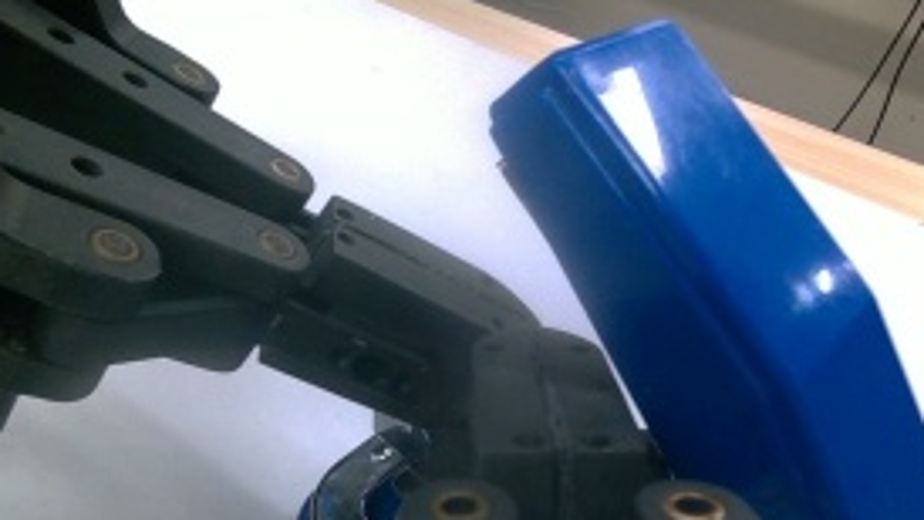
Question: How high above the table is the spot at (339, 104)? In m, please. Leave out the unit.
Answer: 0.00

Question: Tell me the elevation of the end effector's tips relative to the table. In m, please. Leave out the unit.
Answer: 0.05

